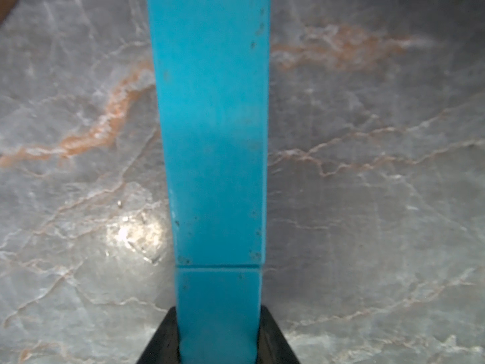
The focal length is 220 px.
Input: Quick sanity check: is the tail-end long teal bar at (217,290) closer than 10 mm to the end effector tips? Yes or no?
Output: No
